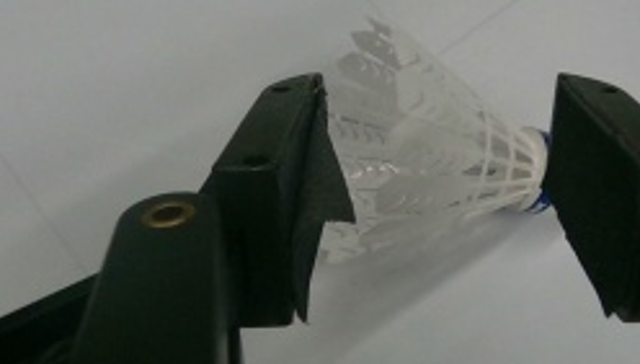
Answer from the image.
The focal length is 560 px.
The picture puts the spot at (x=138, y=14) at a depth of 7.4 in.
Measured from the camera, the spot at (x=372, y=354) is 6.3 in away.
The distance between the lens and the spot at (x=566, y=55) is 7.5 in.
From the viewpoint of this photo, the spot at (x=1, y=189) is 6.8 in away.
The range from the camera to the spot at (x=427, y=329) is 6.4 in.
